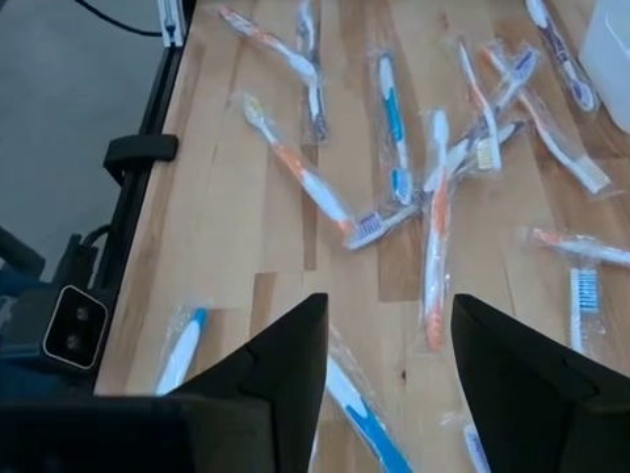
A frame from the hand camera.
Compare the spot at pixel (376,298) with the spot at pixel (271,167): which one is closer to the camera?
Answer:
spot at pixel (376,298)
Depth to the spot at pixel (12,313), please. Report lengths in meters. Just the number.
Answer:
0.254
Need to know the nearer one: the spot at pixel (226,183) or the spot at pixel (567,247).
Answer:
spot at pixel (567,247)
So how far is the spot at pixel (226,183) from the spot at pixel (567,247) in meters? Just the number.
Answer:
0.264
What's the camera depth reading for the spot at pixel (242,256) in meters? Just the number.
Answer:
0.318
